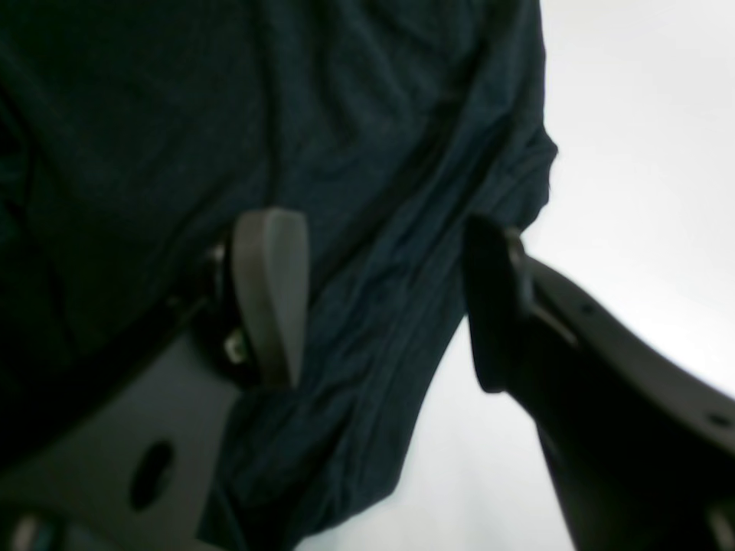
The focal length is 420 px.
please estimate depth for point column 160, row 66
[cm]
Approximately 18.6 cm.
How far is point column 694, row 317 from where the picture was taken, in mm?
Its depth is about 187 mm.
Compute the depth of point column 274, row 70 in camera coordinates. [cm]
The camera is 18.7 cm from point column 274, row 70.
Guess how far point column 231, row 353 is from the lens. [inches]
Maybe 3.4 in.
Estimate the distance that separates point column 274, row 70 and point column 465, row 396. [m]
Around 0.165 m.
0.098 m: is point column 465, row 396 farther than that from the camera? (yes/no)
yes
